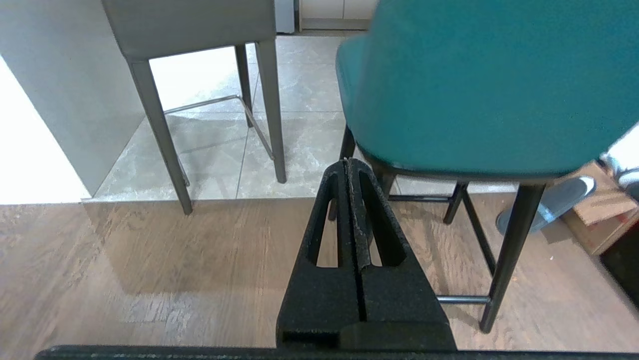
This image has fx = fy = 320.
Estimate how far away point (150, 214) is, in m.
1.10
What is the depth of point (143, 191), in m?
1.17
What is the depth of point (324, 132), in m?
1.49
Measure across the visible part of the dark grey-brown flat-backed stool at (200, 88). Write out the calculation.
True size ≈ 37.3 cm
Edges: (144, 107), (276, 64)
Size in the image = √((276 − 144)² + (107 − 64)²) = 139 px
